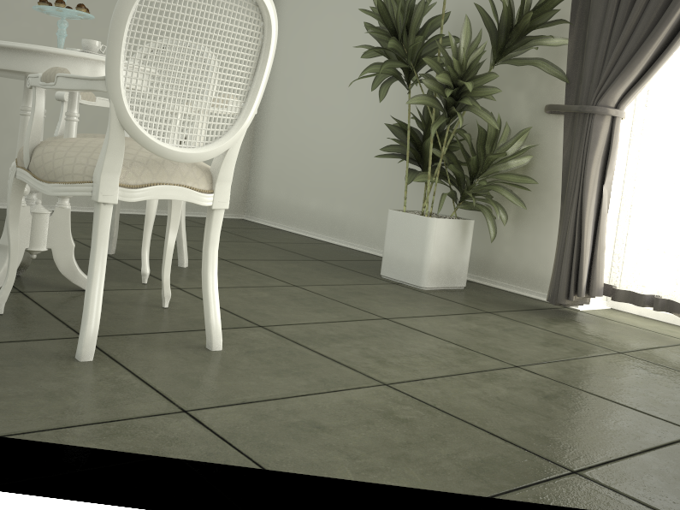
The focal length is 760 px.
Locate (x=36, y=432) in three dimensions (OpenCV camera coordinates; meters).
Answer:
(-0.60, 0.35, 1.49)

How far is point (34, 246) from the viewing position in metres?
2.62

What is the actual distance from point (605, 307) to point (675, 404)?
1595 mm

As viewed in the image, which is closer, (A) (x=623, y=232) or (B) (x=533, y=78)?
(A) (x=623, y=232)

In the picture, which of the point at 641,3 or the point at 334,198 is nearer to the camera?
the point at 641,3

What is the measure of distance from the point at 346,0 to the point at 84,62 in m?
3.07

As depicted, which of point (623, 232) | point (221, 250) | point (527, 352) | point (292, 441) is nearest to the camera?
point (292, 441)

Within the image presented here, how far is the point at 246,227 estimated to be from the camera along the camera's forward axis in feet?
17.7

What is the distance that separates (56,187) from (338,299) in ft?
4.79

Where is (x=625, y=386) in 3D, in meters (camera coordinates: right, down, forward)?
(0.88, 0.40, 2.42)

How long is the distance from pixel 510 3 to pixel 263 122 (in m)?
2.71

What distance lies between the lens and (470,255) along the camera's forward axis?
13.9 feet

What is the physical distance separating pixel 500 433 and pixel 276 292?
1512 millimetres

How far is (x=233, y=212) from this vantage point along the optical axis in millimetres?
5904

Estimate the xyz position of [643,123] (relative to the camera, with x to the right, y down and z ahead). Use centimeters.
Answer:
(134, -58, 336)

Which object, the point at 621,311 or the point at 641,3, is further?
the point at 621,311

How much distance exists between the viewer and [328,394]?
1.96 metres

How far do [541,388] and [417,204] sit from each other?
7.81 feet

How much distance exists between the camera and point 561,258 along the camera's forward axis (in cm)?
347

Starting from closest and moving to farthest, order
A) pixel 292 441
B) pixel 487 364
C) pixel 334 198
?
1. pixel 292 441
2. pixel 487 364
3. pixel 334 198

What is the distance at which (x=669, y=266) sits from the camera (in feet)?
10.9

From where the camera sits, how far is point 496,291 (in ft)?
13.0

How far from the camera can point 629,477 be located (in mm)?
1684
